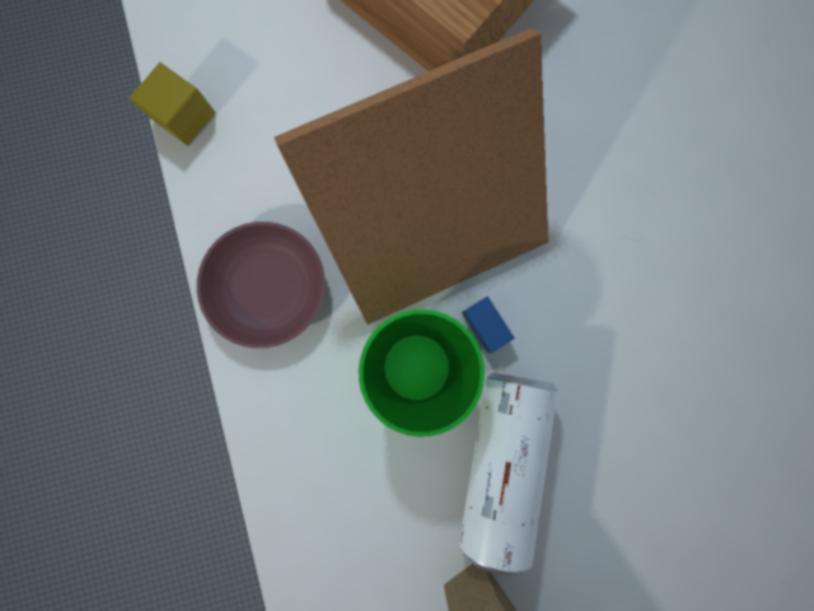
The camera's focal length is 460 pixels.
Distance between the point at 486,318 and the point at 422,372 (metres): 0.067
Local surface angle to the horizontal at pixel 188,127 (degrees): 90
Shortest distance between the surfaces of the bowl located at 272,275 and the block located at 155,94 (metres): 0.088
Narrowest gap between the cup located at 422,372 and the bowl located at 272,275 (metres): 0.056
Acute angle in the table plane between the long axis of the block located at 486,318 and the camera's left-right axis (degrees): 58
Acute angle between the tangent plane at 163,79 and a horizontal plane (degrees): 0
